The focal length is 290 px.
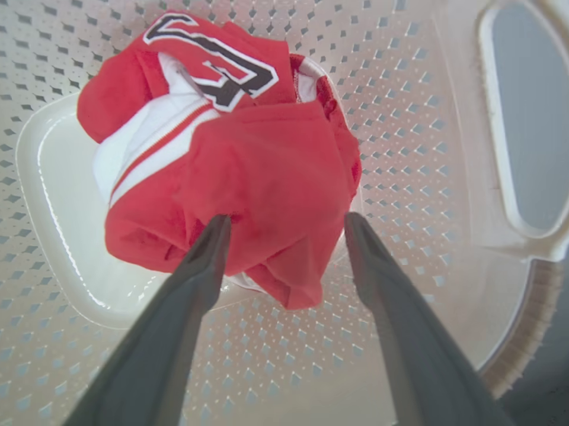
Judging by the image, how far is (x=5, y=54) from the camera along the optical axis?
0.489 feet

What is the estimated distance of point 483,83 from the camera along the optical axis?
0.134 metres

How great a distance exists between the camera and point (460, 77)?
0.145 meters

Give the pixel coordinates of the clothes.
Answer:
(267, 177)

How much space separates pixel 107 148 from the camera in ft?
0.518

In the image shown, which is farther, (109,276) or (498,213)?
(109,276)

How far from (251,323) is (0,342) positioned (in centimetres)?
14.8

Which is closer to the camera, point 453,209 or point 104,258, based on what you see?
point 453,209

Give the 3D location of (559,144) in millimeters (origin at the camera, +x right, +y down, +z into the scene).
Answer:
(282, -70, 279)

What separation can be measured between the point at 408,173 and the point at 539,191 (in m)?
0.192

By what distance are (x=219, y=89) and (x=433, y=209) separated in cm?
14.9

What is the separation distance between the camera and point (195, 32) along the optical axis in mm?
151

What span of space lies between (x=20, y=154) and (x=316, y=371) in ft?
0.782

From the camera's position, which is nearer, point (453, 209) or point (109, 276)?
point (453, 209)

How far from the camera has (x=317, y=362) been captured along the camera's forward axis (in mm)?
172

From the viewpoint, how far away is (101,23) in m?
0.153

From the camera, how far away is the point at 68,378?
0.180m

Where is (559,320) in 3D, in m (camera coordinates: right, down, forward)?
(0.316, 0.124, 0.317)
